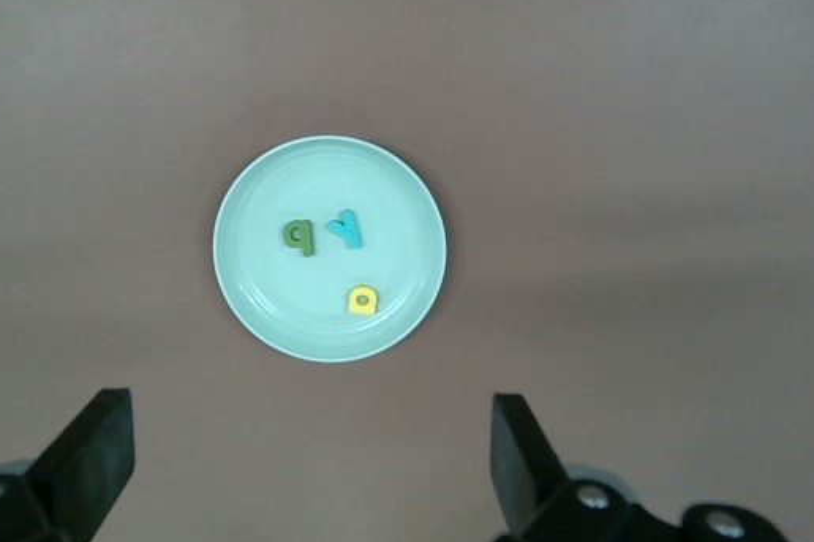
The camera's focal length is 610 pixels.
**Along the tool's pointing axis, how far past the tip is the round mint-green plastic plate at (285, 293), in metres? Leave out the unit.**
0.379

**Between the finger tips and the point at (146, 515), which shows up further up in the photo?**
the finger tips

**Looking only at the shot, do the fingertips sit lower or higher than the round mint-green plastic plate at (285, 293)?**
lower

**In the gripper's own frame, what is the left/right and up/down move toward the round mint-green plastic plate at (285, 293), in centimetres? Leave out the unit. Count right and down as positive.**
-5.1, 8.2

